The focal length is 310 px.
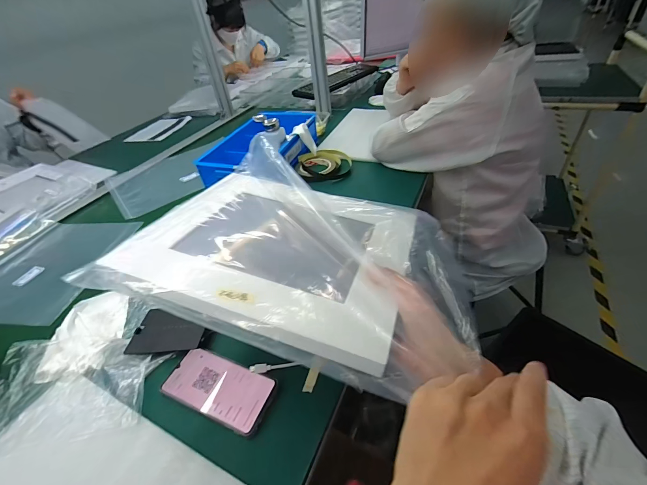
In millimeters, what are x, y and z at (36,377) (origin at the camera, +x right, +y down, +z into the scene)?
(-401, 188, 428)

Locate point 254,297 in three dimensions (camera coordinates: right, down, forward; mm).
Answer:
(-66, 53, 295)

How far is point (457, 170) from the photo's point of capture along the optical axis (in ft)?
2.531

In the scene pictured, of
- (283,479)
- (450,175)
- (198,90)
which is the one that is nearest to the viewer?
(283,479)

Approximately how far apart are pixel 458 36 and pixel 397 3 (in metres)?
0.674

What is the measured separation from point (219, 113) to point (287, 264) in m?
1.190

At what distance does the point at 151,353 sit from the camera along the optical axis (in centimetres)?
45.0

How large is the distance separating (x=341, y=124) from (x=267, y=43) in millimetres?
1262

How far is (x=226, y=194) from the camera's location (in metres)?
0.436

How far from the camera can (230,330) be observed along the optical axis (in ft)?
0.914

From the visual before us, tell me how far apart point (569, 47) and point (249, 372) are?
5.381 ft

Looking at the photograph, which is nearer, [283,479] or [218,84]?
[283,479]

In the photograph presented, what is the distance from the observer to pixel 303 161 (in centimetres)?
83.6

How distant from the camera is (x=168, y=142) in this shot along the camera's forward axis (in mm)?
1263

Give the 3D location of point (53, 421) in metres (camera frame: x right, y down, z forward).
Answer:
(-0.342, 0.226, 0.389)

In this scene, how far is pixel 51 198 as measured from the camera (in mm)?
806

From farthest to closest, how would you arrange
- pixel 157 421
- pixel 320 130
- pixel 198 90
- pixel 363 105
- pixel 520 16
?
pixel 198 90
pixel 363 105
pixel 320 130
pixel 520 16
pixel 157 421

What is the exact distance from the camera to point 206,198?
42.6 centimetres

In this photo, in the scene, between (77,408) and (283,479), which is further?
(77,408)

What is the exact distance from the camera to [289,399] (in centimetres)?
39.3

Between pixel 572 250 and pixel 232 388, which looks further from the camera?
pixel 572 250

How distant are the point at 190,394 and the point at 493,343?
37.43 inches

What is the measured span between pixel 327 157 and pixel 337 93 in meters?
0.508
